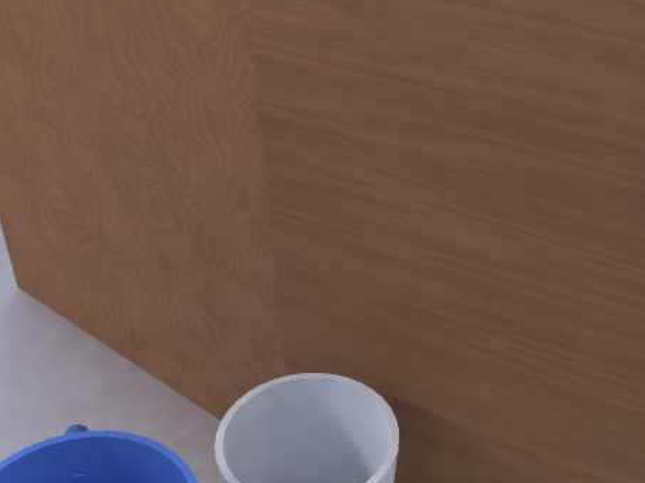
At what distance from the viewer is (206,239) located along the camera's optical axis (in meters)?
0.511

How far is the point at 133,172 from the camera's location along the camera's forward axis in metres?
0.525

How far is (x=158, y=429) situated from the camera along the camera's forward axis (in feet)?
1.921

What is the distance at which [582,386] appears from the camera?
417 mm

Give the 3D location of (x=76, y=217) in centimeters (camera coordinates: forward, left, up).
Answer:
(58.6, 12.0, 1.2)

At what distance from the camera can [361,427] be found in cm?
46.9

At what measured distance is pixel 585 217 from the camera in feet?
1.228

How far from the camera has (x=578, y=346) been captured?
40.7 cm

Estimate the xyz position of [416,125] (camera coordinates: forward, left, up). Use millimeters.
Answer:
(390, -32, 39)

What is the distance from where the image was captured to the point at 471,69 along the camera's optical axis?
0.366 meters

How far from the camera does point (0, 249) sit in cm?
70.9
